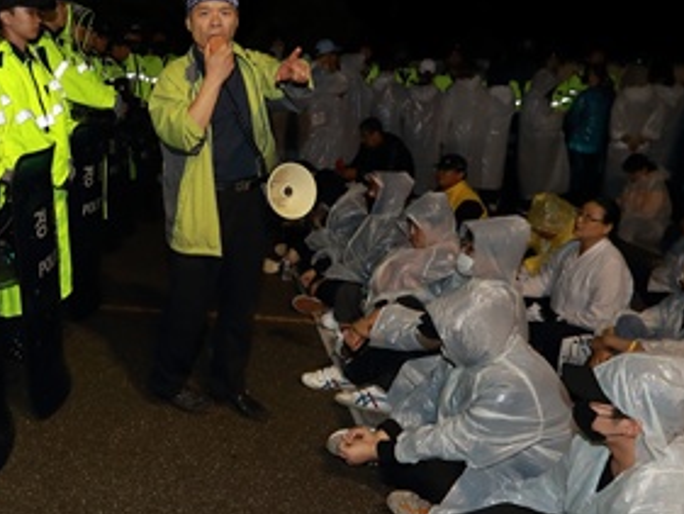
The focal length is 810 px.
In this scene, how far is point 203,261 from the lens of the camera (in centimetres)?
421

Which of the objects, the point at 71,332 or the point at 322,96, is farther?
the point at 322,96

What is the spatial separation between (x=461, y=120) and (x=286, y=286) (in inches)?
202

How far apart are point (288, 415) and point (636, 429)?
212 centimetres

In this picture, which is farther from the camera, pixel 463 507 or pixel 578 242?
pixel 578 242

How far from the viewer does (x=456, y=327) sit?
11.9 feet

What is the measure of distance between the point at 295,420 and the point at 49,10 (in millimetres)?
3685

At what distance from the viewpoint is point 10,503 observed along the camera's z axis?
3.34 metres

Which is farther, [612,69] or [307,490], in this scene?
[612,69]

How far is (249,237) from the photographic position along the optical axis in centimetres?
433

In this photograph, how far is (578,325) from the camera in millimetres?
5242

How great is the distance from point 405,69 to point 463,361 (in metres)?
9.27

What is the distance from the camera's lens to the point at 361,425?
14.6ft

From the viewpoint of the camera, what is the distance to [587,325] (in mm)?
5203

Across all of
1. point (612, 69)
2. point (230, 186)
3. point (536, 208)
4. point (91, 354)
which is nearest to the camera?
point (230, 186)

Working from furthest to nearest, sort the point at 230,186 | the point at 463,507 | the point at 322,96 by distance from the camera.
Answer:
the point at 322,96
the point at 230,186
the point at 463,507

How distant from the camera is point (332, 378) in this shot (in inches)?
194

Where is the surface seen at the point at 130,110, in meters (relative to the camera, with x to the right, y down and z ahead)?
(-2.37, -1.64, 8.80)

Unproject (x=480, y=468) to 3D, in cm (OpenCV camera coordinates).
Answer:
(55, 86, 349)

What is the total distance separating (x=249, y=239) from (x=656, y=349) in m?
2.07

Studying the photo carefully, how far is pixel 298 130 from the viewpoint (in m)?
12.0

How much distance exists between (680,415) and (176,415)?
2.51m

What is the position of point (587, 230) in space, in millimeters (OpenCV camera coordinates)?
(1423, -162, 5190)
